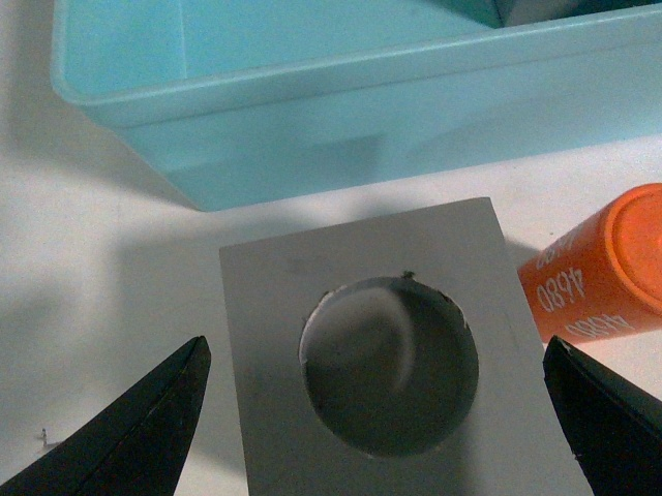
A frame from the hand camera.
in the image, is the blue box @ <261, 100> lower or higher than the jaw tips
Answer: Higher
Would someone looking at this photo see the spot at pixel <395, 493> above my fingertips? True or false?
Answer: False
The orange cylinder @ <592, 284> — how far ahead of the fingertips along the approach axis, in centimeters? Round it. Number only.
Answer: 4
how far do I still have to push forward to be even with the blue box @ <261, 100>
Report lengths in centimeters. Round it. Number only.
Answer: 6
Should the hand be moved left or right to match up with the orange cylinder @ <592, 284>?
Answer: right
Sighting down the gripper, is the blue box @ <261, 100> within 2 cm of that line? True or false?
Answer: False
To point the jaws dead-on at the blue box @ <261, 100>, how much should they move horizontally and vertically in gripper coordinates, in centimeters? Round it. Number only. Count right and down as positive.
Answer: -3, -5
